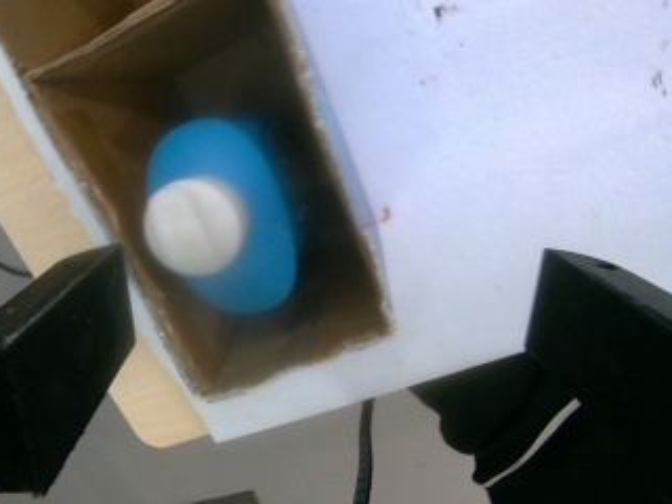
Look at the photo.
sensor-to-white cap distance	6 inches.
